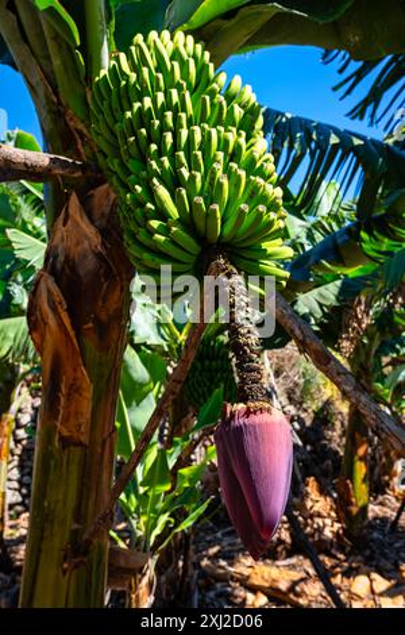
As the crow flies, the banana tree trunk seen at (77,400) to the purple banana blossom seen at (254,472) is 3.1 feet.
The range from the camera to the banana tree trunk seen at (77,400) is 8.3 feet.
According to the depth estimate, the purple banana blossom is 5.6 feet from the camera.
